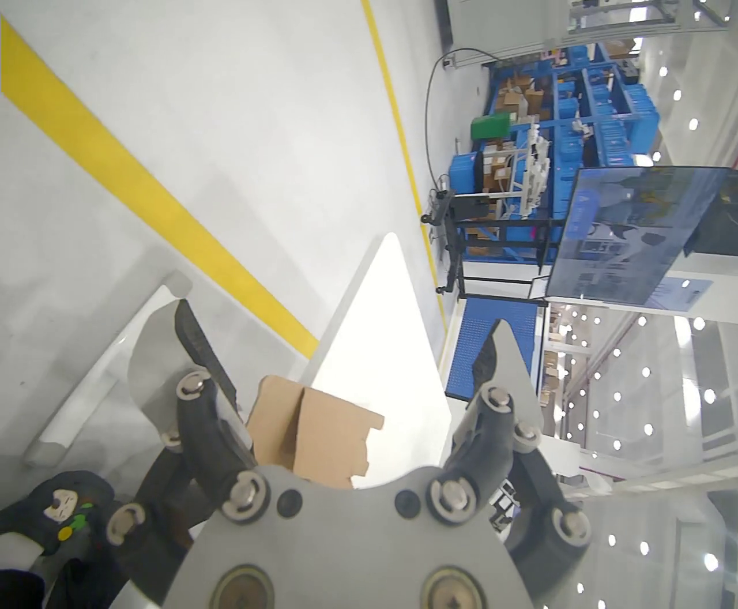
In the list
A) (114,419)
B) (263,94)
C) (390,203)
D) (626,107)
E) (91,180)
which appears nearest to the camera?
(91,180)

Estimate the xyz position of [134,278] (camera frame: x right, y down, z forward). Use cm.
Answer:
(-51.6, -7.4, 63.3)

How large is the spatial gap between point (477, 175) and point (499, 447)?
137.57 inches

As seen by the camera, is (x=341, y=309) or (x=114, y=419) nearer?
(x=341, y=309)

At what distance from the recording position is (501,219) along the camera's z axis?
8.544ft

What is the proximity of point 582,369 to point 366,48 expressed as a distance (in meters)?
6.43

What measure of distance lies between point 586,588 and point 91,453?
24.587ft

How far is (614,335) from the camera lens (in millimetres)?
4738

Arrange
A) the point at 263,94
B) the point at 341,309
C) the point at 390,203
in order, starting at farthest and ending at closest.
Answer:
the point at 390,203 → the point at 263,94 → the point at 341,309

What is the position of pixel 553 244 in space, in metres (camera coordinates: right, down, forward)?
(1.736, -0.566, 2.325)

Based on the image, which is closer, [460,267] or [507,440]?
[507,440]

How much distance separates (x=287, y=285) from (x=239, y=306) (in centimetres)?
23.4

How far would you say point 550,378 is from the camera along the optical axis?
527.1 cm

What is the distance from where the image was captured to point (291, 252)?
42.03 inches

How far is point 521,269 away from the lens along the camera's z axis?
3304 mm

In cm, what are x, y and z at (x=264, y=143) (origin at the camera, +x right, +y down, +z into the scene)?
(-28.9, -54.6, 89.2)

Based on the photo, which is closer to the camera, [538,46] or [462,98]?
[538,46]

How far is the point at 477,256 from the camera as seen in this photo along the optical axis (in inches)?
134.39

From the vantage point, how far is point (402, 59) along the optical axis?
166.6 cm

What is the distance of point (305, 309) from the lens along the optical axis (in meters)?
1.18

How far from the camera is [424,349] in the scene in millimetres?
552

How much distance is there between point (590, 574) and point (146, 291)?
7547 mm

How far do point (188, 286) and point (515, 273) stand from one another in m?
3.60
